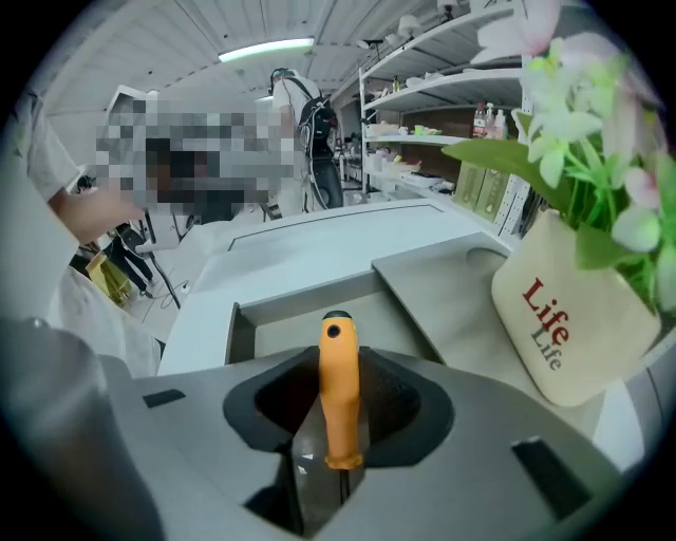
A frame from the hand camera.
Give the depth of the screwdriver relative to the camera. In centimeters, please. No need to be exact. Write numbers in words.
Answer:
Nine centimetres.
